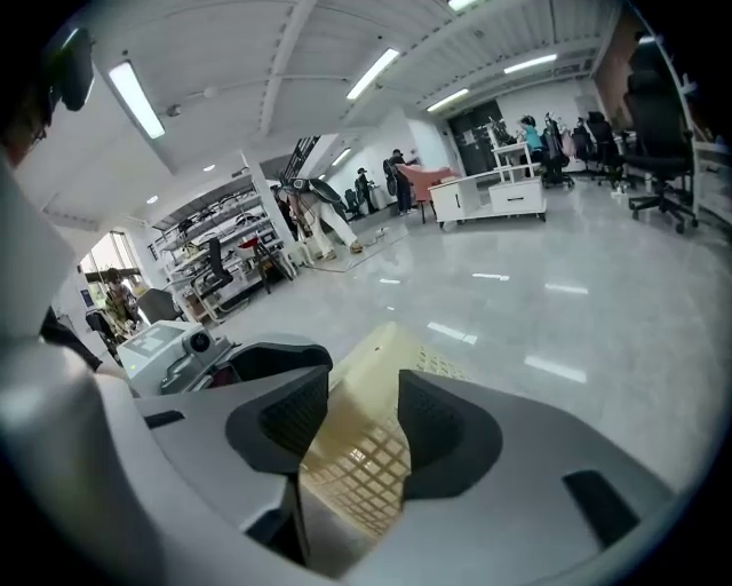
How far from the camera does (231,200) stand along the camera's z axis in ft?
7.232

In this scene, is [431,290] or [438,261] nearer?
[431,290]

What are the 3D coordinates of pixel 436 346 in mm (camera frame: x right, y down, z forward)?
(228, 187, 495)

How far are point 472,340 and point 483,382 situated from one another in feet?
0.475

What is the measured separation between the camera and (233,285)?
2.841 meters

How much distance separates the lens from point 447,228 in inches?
64.27

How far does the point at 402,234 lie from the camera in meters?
2.164

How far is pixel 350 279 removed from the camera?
1361 mm

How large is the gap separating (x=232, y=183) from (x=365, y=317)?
3184mm

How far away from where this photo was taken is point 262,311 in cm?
158.3

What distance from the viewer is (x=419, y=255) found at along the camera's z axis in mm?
1250

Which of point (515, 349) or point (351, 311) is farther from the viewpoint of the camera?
point (351, 311)

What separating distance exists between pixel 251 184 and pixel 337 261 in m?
2.532

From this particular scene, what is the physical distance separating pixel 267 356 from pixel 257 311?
6.001ft

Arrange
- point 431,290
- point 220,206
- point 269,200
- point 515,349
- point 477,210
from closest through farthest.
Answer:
point 515,349 → point 431,290 → point 477,210 → point 220,206 → point 269,200

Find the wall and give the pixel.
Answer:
[429, 142]

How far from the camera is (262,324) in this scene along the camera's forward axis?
1.279 metres

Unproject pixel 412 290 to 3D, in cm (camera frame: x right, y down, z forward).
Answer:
(25.2, 2.1, 86.1)
